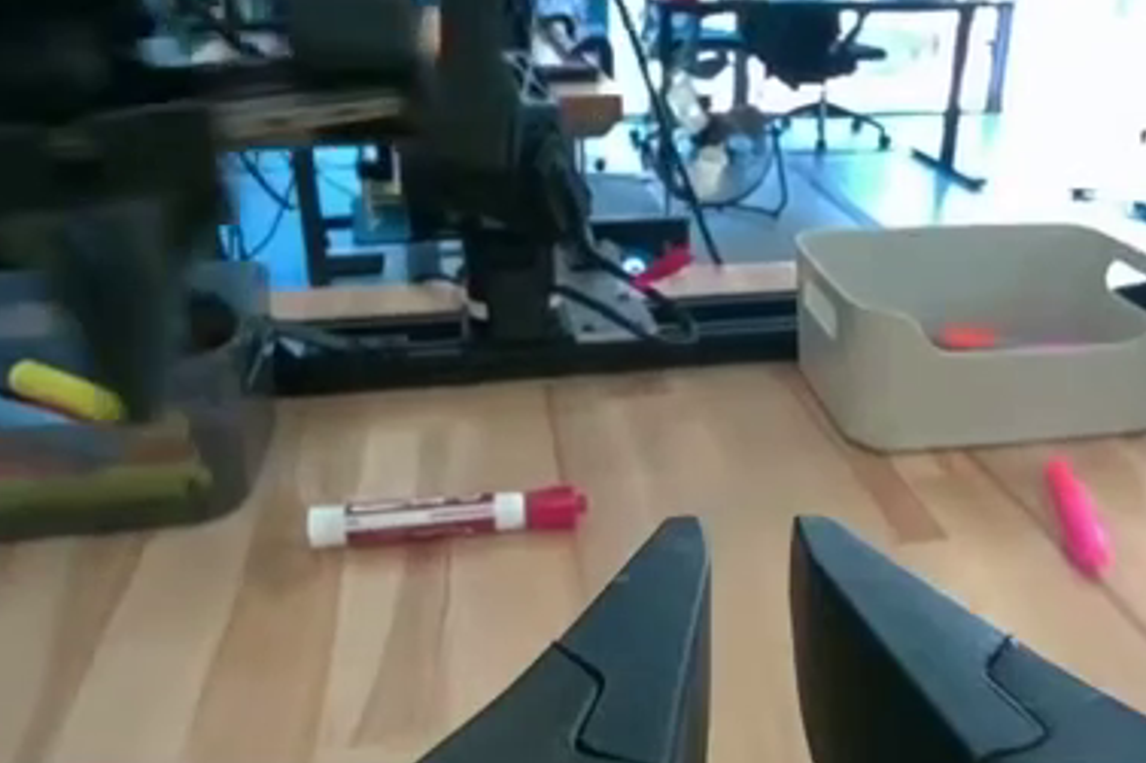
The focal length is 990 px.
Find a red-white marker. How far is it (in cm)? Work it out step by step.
Location: (506, 512)
Edges: (307, 527), (586, 505)
Size in pixels = √((586 − 307)² + (527 − 505)²) = 280 px
Physical size ≈ 12.0 cm
Depth = focal length × physical size ÷ size in pixels = 990 × 12.0 ÷ 280 = 42.4 cm
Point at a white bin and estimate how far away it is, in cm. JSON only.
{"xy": [1025, 281], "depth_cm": 62.0}
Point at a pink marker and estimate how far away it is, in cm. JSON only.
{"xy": [1086, 542], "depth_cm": 42.7}
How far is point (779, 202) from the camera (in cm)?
370.8
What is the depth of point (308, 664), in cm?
36.6
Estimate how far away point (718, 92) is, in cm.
385.4
